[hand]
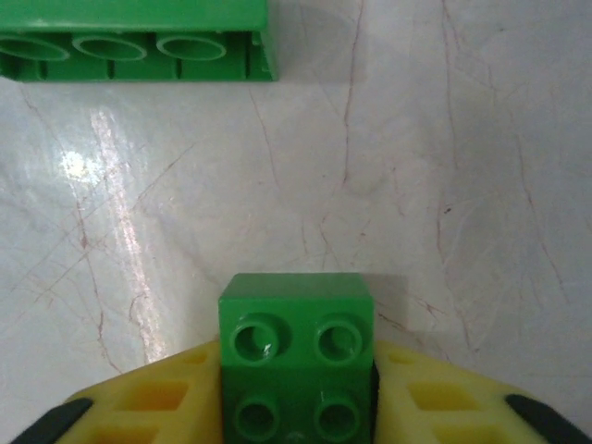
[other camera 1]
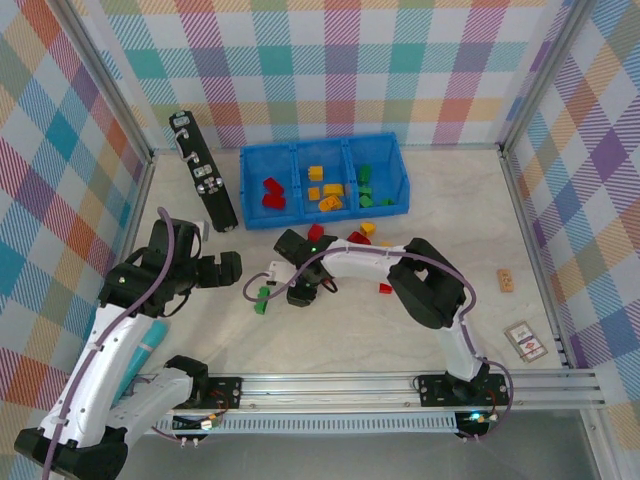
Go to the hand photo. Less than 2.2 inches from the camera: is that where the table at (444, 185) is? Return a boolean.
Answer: false
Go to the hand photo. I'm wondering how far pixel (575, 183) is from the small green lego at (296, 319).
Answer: approx. 2.9 inches
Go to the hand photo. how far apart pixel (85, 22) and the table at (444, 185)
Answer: approx. 3.1 inches
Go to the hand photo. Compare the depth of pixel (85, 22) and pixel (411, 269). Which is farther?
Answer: pixel (411, 269)
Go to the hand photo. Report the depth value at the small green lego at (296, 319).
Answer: approx. 2.8 inches
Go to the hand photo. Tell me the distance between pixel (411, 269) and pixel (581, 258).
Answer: approx. 1.6 inches
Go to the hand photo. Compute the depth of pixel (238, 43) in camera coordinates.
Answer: approx. 3.2 inches
